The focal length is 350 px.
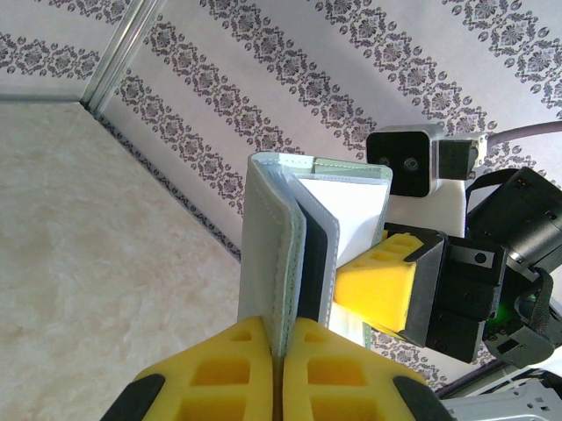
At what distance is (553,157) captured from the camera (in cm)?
56.9

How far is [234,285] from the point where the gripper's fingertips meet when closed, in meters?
0.575

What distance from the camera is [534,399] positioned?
409mm

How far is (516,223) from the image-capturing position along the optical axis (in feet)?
0.792

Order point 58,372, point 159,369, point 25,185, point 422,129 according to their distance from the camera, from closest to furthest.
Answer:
point 159,369, point 422,129, point 58,372, point 25,185

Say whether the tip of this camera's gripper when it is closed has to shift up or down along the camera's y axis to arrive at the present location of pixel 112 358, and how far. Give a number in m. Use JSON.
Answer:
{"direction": "down", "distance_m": 0.139}

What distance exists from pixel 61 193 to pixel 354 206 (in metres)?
0.515

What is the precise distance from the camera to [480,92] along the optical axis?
0.572 m

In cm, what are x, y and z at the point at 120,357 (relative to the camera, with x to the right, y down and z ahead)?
(-18.7, 17.5, 41.6)

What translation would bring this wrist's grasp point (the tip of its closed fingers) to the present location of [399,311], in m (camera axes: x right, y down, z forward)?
(0.056, 0.011, 0.065)

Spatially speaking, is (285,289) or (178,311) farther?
(178,311)

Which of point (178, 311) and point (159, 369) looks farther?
point (178, 311)

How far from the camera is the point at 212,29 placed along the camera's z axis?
66.8cm

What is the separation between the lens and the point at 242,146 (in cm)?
72.1

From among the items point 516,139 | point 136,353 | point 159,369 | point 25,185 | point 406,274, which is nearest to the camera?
point 159,369

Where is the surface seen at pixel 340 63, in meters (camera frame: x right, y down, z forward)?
(0.118, -0.271, 0.621)

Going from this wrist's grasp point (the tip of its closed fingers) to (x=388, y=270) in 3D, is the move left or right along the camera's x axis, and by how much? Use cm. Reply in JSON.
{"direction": "right", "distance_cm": 5.1}

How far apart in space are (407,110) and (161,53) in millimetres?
506

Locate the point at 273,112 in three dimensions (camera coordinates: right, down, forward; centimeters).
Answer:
(-0.3, -19.9, 68.2)

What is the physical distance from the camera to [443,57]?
573mm

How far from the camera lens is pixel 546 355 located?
27.4cm

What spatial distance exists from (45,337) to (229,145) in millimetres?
477

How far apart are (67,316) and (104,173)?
0.298m

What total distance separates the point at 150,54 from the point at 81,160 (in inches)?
10.92

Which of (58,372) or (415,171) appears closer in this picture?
(415,171)

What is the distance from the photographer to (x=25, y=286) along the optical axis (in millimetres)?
397

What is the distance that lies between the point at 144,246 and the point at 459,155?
0.496 metres
